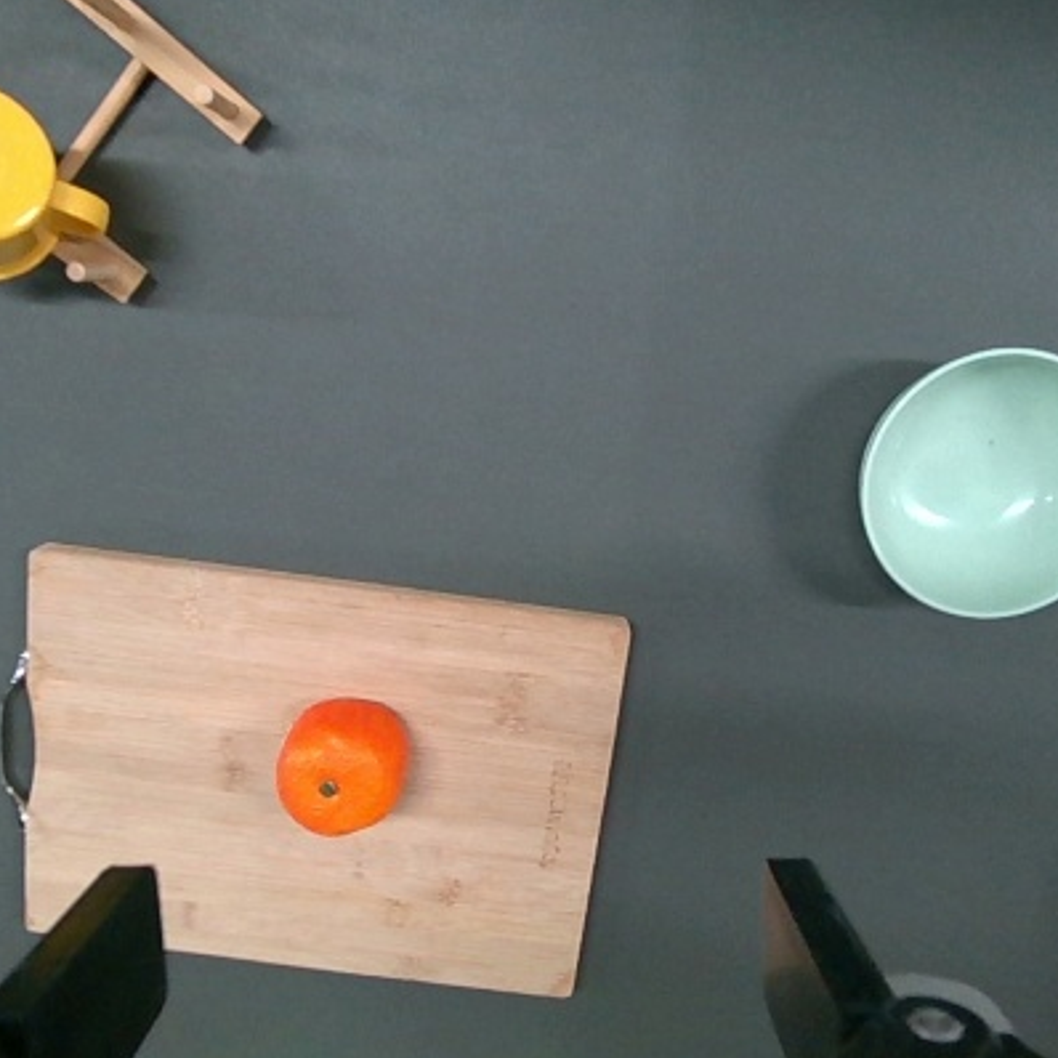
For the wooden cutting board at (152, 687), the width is thirty-three centimetres.
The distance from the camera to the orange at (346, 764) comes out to fifty-three centimetres.
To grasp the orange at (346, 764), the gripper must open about seven centimetres.
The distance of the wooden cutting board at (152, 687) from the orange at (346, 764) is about thirteen centimetres.
